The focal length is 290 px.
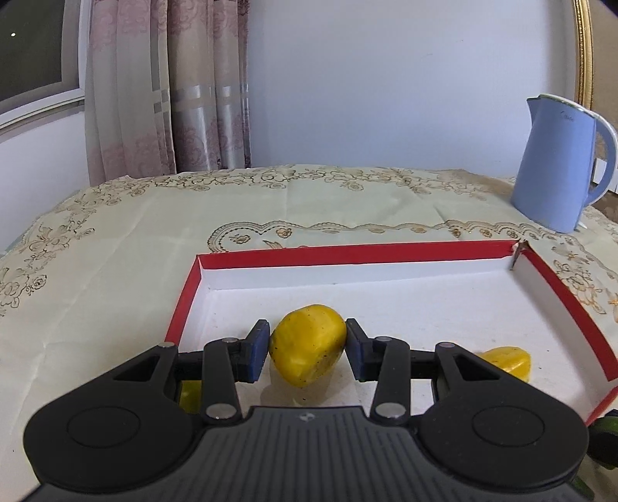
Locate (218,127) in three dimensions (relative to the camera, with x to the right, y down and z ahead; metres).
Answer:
(-0.310, -0.456, 0.900)

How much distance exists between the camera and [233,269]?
229mm

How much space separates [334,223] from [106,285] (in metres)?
0.263

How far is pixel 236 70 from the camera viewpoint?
873mm

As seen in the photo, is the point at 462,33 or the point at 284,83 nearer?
the point at 462,33

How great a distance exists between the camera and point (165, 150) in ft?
2.256

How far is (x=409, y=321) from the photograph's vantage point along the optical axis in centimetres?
20.7

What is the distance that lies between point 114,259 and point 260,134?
1.033 meters

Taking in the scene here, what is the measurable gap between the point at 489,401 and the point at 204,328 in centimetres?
19.0

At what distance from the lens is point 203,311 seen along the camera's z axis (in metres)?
0.212

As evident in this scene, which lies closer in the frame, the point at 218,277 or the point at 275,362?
the point at 275,362

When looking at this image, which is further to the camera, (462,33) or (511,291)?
(462,33)

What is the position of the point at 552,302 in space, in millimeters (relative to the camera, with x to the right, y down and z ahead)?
(229, 41, 196)

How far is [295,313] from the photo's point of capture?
0.145 m

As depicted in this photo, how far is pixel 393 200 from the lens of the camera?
1.318ft

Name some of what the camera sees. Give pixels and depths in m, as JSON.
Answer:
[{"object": "shallow red-walled cardboard box lid", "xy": [348, 253], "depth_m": 0.235}]

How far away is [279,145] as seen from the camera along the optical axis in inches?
45.43

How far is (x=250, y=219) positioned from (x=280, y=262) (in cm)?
13.5
